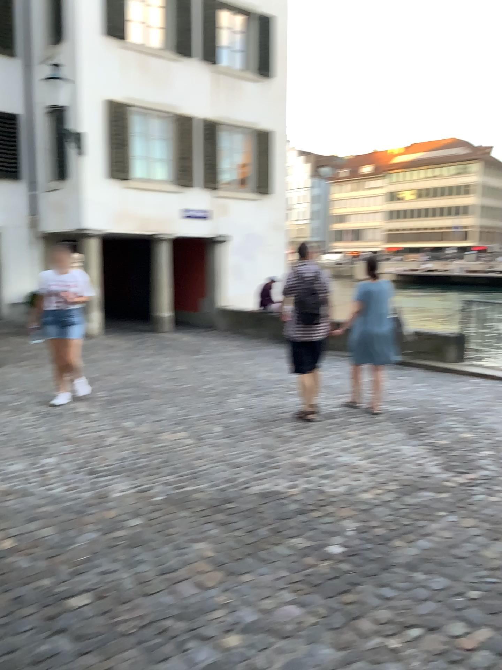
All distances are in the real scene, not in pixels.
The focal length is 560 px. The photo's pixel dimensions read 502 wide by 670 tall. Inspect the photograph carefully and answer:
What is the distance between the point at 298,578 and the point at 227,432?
2386mm

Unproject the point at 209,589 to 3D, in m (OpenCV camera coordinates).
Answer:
(-0.18, 1.16, 2.49)

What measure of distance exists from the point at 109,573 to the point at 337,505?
1.44 m

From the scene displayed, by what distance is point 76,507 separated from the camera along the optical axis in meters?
3.30

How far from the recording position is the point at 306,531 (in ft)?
10.0

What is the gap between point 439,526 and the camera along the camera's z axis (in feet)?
10.4

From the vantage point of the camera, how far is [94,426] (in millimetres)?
4902

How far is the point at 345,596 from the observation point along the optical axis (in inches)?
96.5

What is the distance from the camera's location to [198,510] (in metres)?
3.29

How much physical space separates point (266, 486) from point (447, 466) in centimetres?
144

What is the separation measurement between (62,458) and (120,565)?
1.64 metres

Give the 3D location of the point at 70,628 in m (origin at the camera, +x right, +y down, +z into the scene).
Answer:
(-0.71, 1.19, 2.21)

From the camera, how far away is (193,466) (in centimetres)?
404

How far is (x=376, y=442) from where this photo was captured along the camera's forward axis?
4.71 m

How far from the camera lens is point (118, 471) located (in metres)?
3.89

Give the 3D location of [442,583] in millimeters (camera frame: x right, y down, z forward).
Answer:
(888, 1183, 2580)
